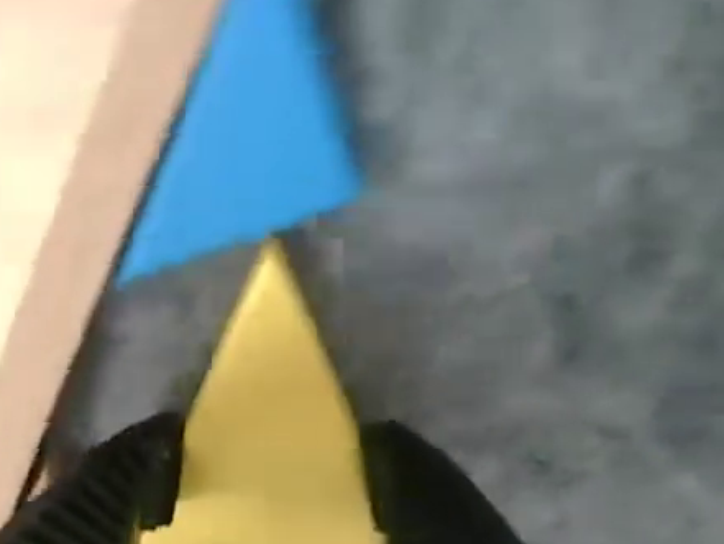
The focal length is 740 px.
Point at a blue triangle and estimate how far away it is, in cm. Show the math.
Position in the image: (250, 153)
Endpoints: (186, 98), (355, 166)
Span in pixels = sqrt((355 - 186)^2 + (166 - 98)^2) = 182 px
True span ≈ 2.2 cm
Depth = focal length * true span / span in pixels = 740 * 2.2 / 182 = 8.9 cm
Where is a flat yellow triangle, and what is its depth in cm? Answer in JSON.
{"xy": [273, 400], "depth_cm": 11.1}
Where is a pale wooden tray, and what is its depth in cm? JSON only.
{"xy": [73, 211], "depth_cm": 9.5}
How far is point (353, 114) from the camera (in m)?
0.10
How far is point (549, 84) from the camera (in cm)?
9.6
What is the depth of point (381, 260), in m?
0.11
